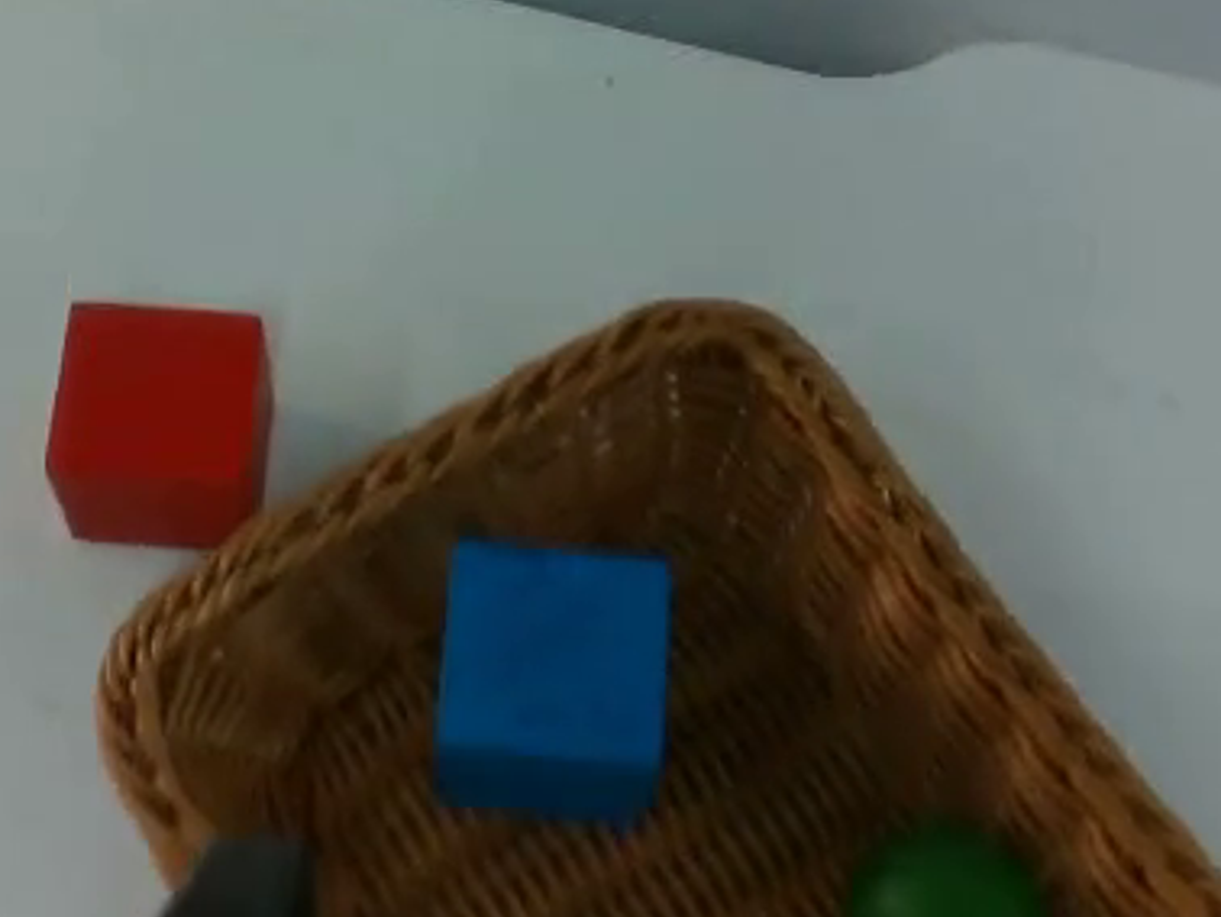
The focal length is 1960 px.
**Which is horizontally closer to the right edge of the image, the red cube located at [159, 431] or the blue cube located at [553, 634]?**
the blue cube

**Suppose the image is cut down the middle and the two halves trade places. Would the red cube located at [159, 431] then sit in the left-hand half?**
no

